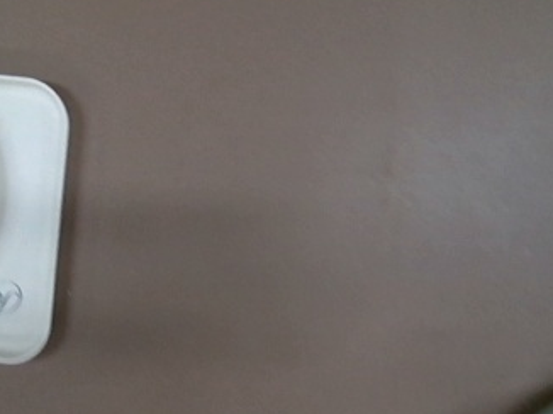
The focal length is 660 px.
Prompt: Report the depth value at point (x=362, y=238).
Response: 19.5 inches from the camera.

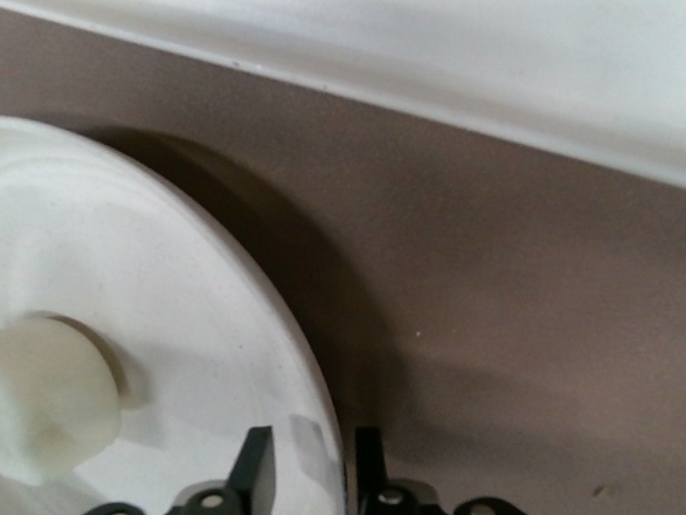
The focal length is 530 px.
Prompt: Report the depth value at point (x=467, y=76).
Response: 4.6 inches from the camera.

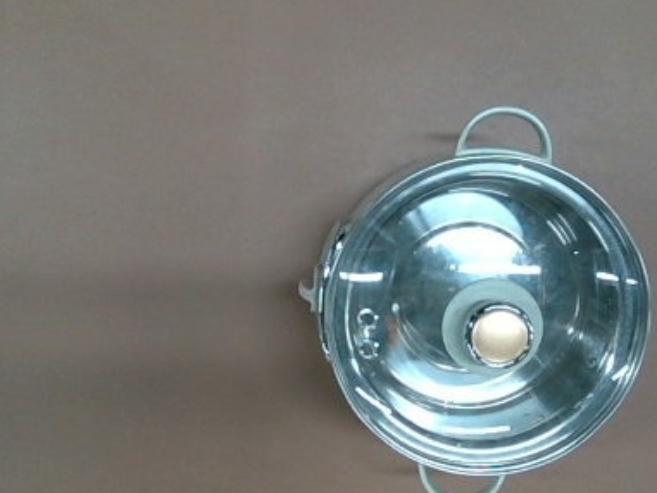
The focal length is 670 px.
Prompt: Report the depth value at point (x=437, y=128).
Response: 23.7 inches from the camera.

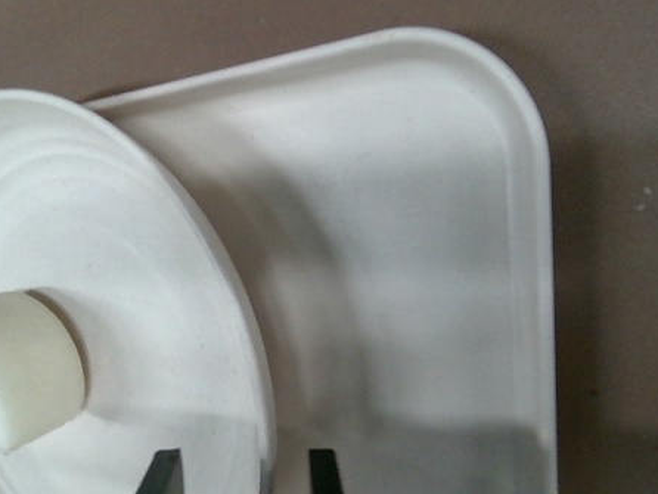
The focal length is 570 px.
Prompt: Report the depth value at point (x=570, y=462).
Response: 5.5 inches from the camera.

